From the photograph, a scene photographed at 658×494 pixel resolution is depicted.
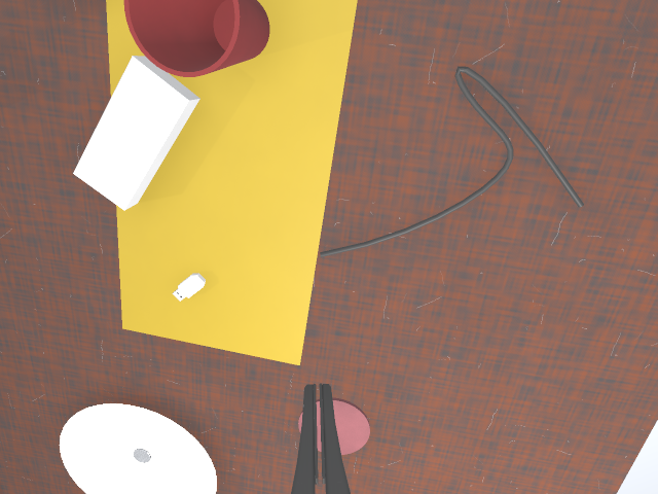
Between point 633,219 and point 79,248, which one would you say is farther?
point 79,248

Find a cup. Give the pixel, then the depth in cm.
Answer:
(197, 33), 33.5 cm

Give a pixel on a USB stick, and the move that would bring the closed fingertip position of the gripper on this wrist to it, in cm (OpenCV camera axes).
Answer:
(189,286), offset (-14.5, 0.1, 32.9)

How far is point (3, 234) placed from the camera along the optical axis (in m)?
0.471

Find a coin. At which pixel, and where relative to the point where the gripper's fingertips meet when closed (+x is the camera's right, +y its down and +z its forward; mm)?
(142, 455), offset (-246, 236, 446)

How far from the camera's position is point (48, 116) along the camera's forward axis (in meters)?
0.412

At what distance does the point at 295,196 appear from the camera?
412mm

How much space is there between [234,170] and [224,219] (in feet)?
0.173

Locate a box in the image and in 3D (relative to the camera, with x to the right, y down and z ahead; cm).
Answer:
(135, 132), at (-17.2, -10.2, 38.1)

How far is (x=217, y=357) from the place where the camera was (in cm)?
50.1

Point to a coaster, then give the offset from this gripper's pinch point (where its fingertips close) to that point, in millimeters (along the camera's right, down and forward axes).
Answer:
(346,425), offset (25, 171, 384)

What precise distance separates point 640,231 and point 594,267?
48 millimetres

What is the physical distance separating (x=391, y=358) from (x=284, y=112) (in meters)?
0.279

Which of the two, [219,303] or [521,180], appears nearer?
[521,180]

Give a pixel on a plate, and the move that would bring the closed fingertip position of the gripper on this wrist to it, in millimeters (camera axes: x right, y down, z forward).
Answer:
(114, 443), offset (-283, 220, 446)

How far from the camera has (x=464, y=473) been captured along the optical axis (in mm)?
523

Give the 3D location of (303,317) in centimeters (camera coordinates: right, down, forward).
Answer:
(-2.7, 7.6, 46.4)

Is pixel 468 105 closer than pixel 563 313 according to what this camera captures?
Yes

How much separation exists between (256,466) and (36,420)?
30.6 centimetres

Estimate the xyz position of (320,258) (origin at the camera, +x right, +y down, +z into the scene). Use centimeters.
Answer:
(-0.9, 1.2, 43.5)

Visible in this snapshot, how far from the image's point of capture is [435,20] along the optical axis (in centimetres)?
34.1

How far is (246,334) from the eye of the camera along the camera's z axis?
0.482 meters

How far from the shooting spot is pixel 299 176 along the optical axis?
404mm
